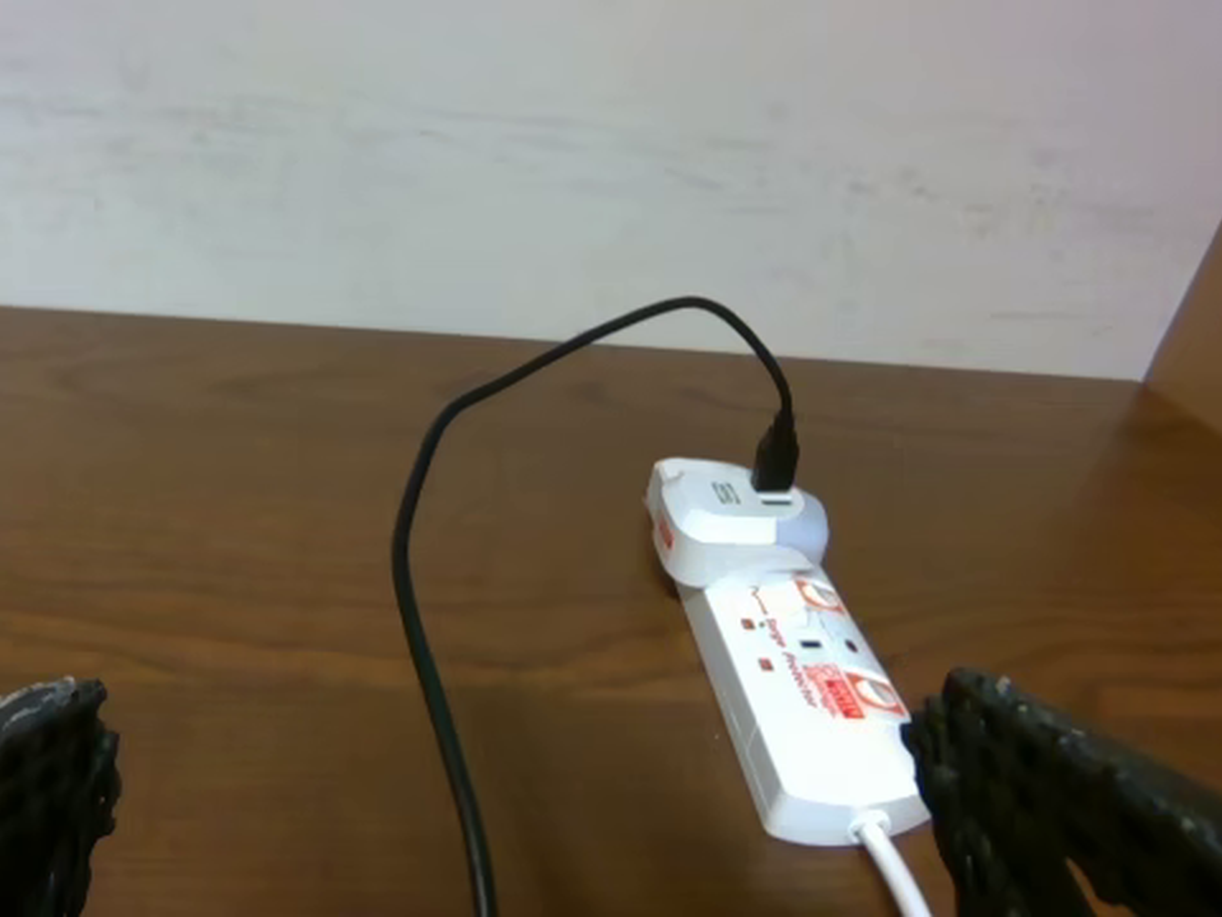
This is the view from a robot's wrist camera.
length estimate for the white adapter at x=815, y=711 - 16.1 cm
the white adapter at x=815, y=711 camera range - 30.0 cm
